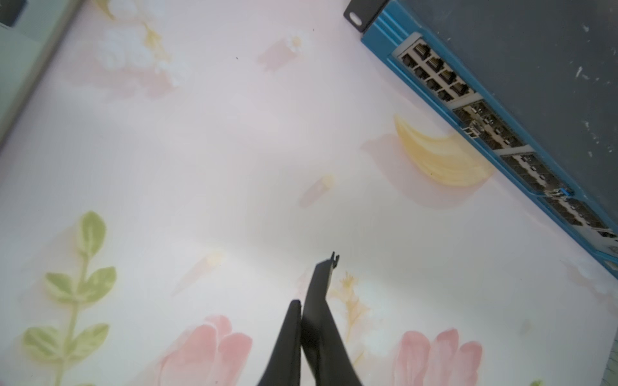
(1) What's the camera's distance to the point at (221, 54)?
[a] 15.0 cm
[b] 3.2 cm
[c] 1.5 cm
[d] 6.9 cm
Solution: a
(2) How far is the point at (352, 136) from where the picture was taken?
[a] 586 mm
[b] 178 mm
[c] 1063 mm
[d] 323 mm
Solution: b
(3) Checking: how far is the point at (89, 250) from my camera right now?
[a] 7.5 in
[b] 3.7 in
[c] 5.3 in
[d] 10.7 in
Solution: c
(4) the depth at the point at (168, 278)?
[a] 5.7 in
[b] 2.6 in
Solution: a
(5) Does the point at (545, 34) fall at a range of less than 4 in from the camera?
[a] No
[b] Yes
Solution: a
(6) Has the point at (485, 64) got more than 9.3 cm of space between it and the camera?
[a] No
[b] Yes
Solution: b
